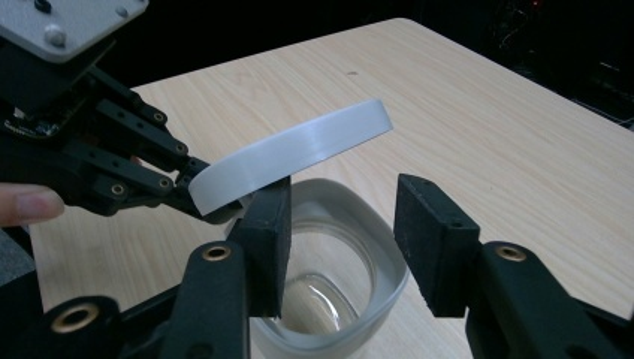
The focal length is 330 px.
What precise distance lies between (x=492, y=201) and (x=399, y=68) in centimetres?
24.2

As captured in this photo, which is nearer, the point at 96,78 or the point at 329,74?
the point at 96,78

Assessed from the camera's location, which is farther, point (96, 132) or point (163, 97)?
point (163, 97)

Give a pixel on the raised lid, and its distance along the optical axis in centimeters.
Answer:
(299, 147), 9.2 centimeters

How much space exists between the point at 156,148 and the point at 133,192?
0.03 meters

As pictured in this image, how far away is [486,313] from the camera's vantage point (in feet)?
0.23

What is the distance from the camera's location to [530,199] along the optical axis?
0.31 metres

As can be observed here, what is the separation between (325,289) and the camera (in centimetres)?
23.8

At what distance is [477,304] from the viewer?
71mm

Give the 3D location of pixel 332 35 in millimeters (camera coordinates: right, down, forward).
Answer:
(26, -230, 518)

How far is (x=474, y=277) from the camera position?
2.86 inches

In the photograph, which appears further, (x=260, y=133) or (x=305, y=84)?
(x=305, y=84)

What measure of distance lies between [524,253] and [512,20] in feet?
6.66

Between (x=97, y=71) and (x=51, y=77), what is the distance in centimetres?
5.4

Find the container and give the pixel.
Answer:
(374,298)

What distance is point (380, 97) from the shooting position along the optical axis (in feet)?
1.34

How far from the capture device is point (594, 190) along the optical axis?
32.5cm

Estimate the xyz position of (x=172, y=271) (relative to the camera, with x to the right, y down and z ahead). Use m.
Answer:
(-0.106, 0.068, 0.239)

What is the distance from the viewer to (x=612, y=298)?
0.815 feet
